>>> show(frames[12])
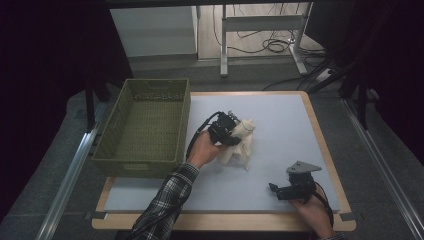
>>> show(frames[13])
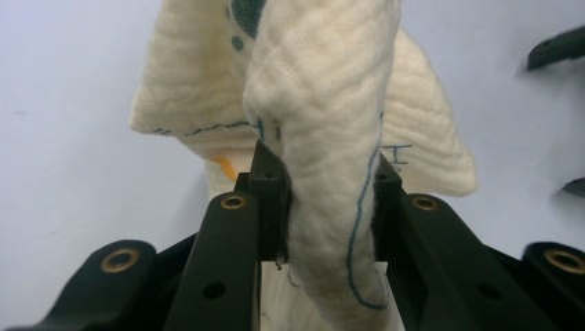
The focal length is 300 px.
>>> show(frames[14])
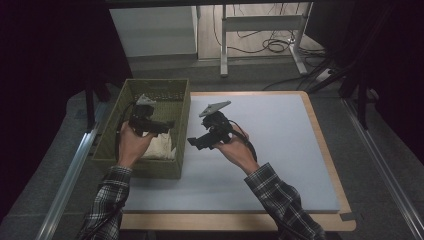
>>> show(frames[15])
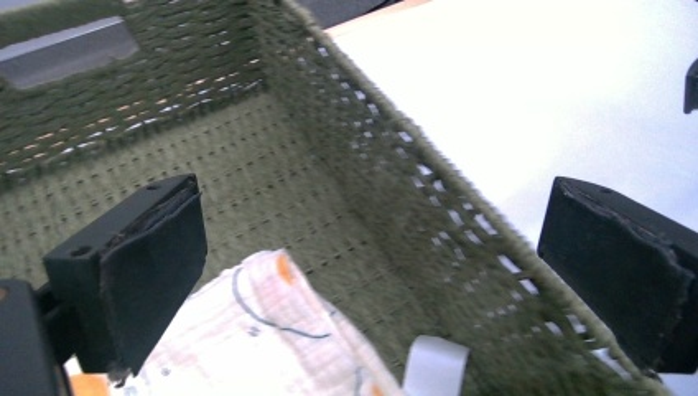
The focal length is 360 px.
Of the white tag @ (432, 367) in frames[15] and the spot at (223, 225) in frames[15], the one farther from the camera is the spot at (223, 225) in frames[15].
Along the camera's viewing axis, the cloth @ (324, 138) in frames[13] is 0.072 meters out.
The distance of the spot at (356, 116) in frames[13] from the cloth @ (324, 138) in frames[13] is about 0.009 meters.
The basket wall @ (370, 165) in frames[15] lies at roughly 0.206 meters from the camera.
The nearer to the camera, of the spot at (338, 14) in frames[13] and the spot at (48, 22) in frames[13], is the spot at (338, 14) in frames[13].
